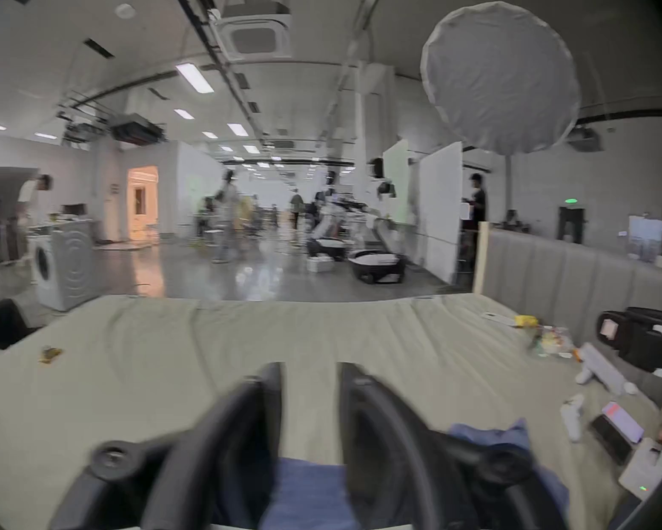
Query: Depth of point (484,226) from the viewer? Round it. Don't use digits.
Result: One hundred twelve centimetres.
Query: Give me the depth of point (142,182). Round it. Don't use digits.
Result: Five hundred thirty-five centimetres.
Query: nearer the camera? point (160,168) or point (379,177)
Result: Point (379,177).
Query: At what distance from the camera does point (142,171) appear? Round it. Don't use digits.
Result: Five hundred twenty-seven centimetres.
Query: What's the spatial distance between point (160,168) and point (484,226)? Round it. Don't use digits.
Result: Seven hundred forty-eight centimetres.
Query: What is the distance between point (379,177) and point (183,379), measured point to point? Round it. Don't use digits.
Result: Two hundred ninety-four centimetres.
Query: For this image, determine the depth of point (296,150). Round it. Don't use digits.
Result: Seven hundred twelve centimetres.
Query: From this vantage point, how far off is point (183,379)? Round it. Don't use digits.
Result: Forty-five centimetres.
